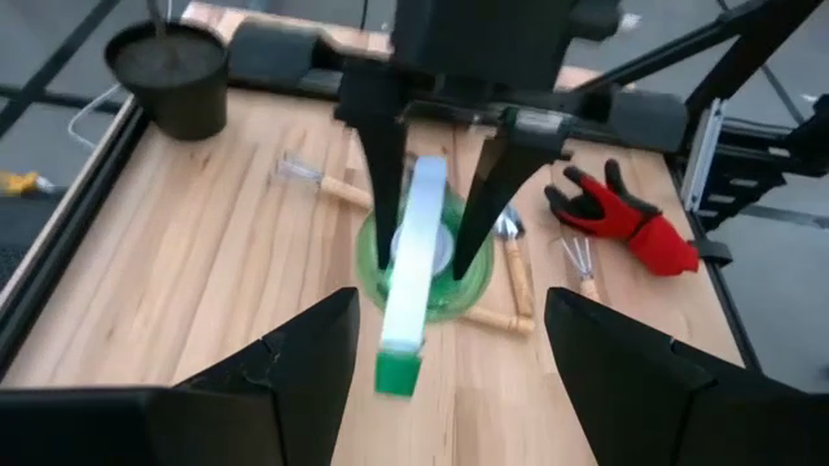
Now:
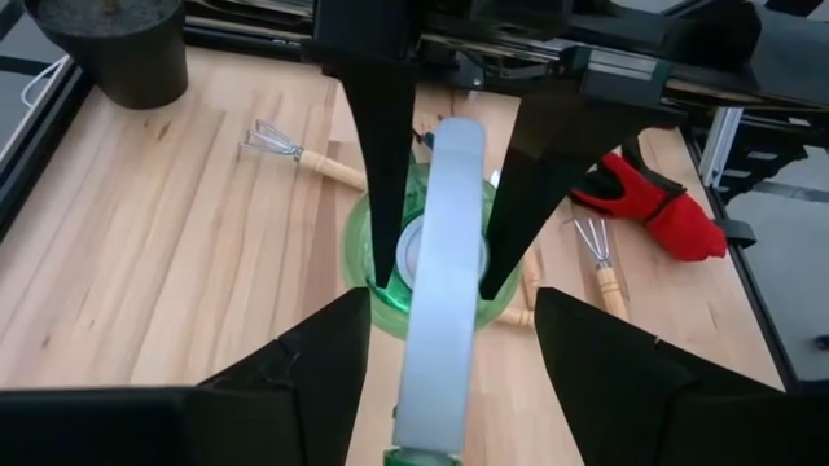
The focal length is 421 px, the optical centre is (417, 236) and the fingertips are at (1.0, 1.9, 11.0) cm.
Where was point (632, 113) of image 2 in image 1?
[540, 153]
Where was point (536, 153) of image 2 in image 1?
[485, 178]
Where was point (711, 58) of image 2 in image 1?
[595, 115]
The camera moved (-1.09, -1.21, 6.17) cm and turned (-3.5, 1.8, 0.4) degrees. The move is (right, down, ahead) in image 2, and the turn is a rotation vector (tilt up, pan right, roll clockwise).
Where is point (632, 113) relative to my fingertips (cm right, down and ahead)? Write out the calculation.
Same point in image 1: (540, 153)
Lens distortion: small
Corrected for the turn = (540, 153) rotated by (3.5, -1.8, -0.4) degrees = (527, 126)
Shift in x = 527 - 632 = -105 px
Pixels from centre = 527 - 417 = 110 px
Depth = (focal length * move right - pixels from centre * move ahead) / shift = (421 * (-1.09) - 110 * 6.17) / (-105) = (-458.89 - 678.7) / (-105) = -1137.59 / (-105) = 10.8 cm
Right of the camera = (x - centre x) * depth / focal length = (632 - 417) * 10.8 / 421 = 5.5 cm
Down from the camera = (y - centre y) * depth / focal length = (113 - 236) * 10.8 / 421 = -3.2 cm
Offset = (right, down, depth) - fingertips = (5.5, -3.2, 10.8) - (1.0, 1.9, 11.0) = (4.5, -5.1, -0.2) cm
Between the fingers? no
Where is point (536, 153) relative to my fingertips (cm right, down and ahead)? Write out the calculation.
Same point in image 1: (485, 178)
Lens distortion: small
Corrected for the turn = (485, 178) rotated by (3.5, -1.8, -0.4) degrees = (472, 151)
Shift in x = 472 - 536 = -64 px
Pixels from centre = 472 - 417 = 55 px
Depth = (focal length * move right - pixels from centre * move ahead) / shift = (421 * (-1.09) - 55 * 6.17) / (-64) = (-458.89 - 339.35) / (-64) = -798.24 / (-64) = 12.5 cm
Right of the camera = (x - centre x) * depth / focal length = (536 - 417) * 12.5 / 421 = 3.5 cm
Down from the camera = (y - centre y) * depth / focal length = (153 - 236) * 12.5 / 421 = -2.5 cm
Offset = (right, down, depth) - fingertips = (3.5, -2.5, 12.5) - (1.0, 1.9, 11.0) = (2.5, -4.4, 1.5) cm
Between the fingers? no
